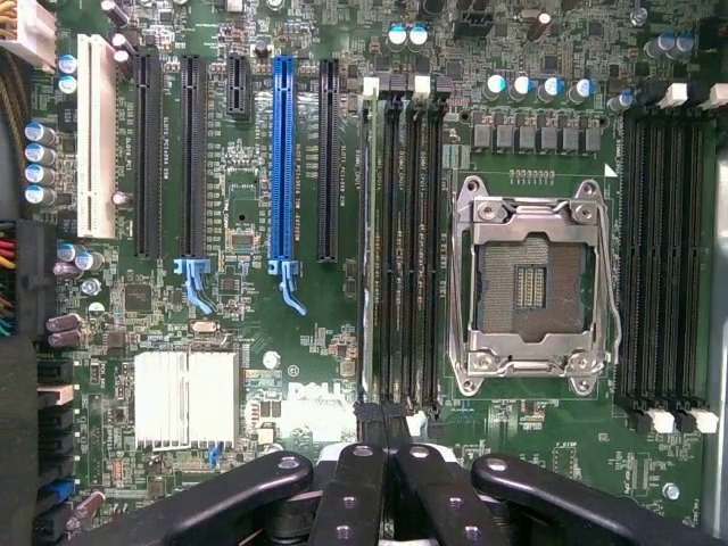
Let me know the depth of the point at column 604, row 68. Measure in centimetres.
approx. 21.1cm
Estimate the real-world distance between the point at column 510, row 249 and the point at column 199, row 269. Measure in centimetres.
approx. 14.1cm
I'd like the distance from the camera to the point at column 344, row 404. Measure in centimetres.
approx. 21.1cm
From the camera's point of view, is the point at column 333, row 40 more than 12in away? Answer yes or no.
no
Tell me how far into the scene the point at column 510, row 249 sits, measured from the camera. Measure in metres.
approx. 0.208m
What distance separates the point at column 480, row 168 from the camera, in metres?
approx. 0.209m
